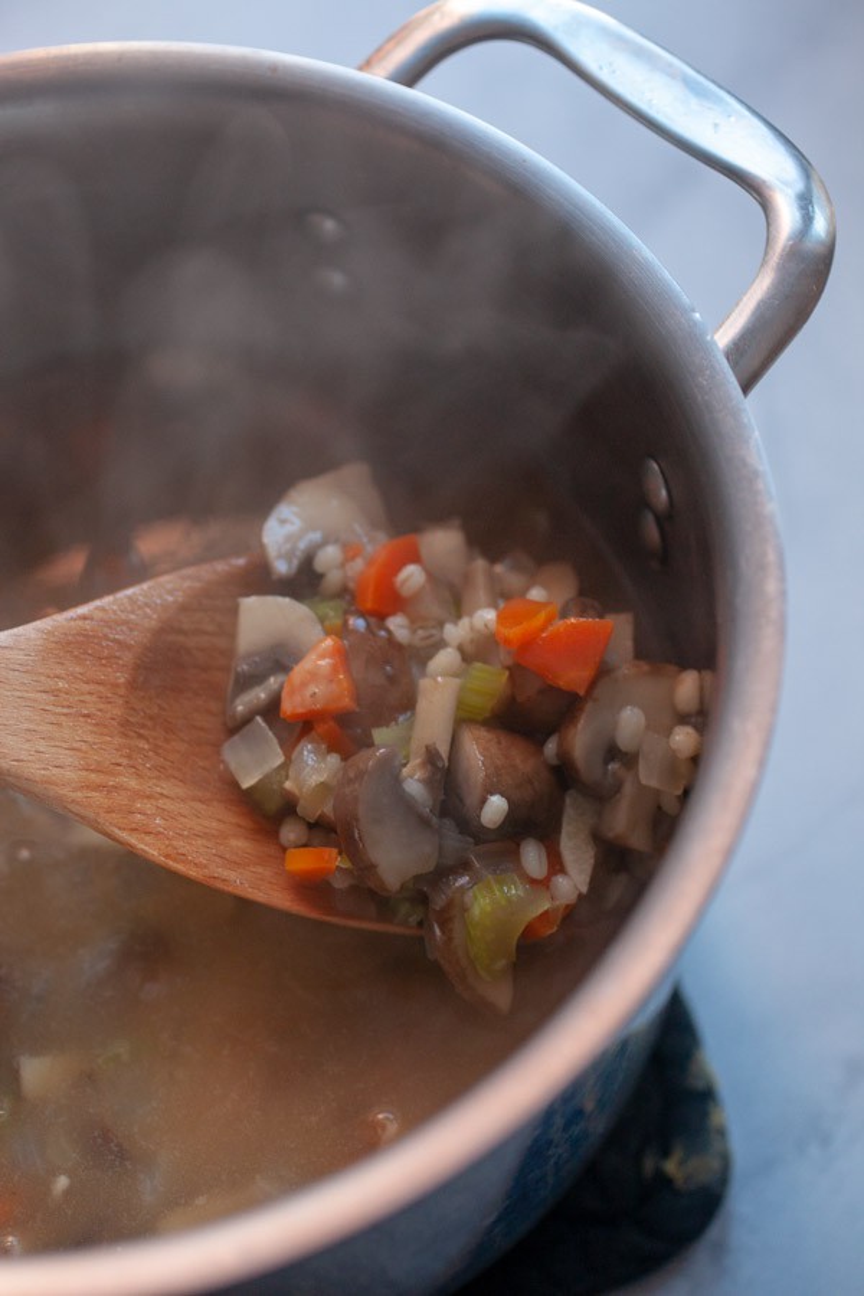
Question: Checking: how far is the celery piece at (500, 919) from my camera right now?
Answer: Seen from the camera, the celery piece at (500, 919) lies at a depth of 32.0 centimeters.

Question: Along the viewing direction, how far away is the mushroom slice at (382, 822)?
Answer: The range from the camera to the mushroom slice at (382, 822) is 32.4 centimeters.

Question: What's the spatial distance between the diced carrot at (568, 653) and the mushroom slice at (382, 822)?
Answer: The vector from the diced carrot at (568, 653) to the mushroom slice at (382, 822) has a length of 4.5 centimeters.

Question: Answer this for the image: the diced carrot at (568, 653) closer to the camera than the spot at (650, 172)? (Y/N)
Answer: Y

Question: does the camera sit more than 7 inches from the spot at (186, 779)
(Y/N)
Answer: Y

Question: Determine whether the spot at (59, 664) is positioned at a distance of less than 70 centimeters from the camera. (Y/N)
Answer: Y

